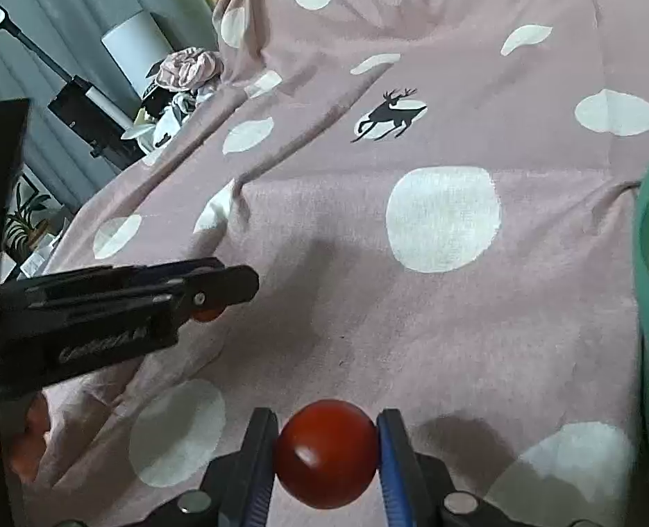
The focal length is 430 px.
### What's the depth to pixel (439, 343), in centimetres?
About 18.6 cm from the camera.

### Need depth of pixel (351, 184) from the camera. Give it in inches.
I'd estimate 10.5 in.

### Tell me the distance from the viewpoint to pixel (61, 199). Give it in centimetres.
That's 214.7 cm.

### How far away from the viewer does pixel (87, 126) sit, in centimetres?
That's 123.2 cm.

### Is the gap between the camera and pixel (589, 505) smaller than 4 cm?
No

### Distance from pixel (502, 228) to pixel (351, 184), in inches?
Straight line: 3.9 in.

